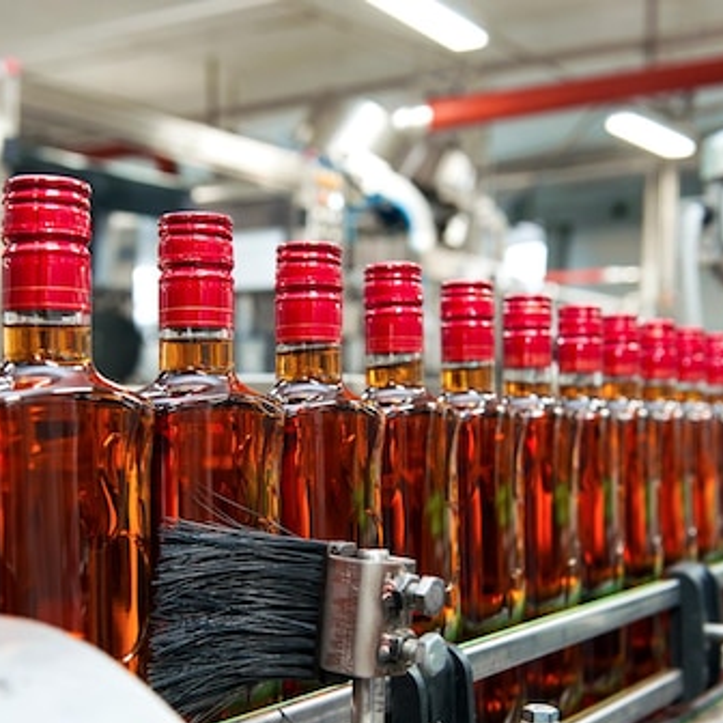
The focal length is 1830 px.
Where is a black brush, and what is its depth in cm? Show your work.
Pixel: (233, 614)
Opposite edges: (168, 702), (293, 536)
Size in pixels = √((293 - 168)² + (702 - 536)²) = 208 px
True size ≈ 7.8 cm
Depth = focal length × true size / size in pixels = 1830 × 7.8 / 208 = 68.6 cm
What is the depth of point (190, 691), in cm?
68.9
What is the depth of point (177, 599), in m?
0.687
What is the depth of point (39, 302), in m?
0.668
